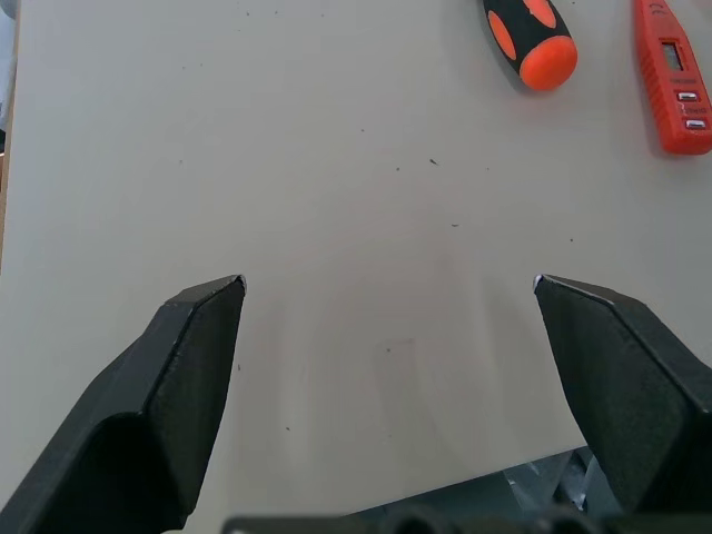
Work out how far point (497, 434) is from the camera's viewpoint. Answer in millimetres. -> 136 millimetres.
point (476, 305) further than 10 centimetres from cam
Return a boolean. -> True
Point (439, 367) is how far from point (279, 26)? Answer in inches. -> 7 inches.
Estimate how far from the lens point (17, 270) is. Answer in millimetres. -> 166 millimetres.
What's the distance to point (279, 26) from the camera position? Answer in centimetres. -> 21 centimetres.
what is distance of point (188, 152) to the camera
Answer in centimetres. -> 18 centimetres.
